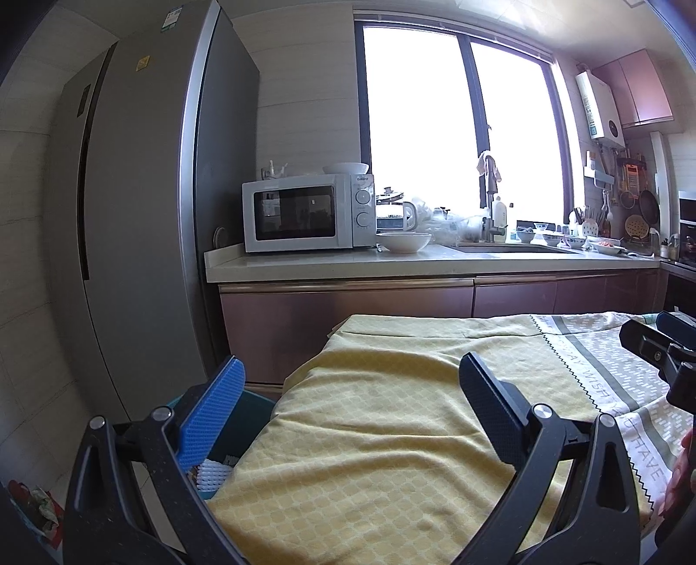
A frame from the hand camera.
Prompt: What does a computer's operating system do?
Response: It manages the computer's hardware and lets other programs run.

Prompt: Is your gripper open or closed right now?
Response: My gripper is open.

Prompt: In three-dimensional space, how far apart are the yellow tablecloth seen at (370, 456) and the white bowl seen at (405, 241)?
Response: 70.2 cm

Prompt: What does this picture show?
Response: It shows a home kitchen seen from behind a gripper, with a cloth-covered surface in front and a counter under a window.

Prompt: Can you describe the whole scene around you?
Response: I'm in a kitchen, facing a surface covered with a patterned cloth. Behind it is a counter with a microwave, bowls and a sink beneath a bright window. A tall fridge stands on the left, and utensils and pans hang on the right.

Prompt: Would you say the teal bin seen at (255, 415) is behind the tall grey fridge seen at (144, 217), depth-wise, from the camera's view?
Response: no

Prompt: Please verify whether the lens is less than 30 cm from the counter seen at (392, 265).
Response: no

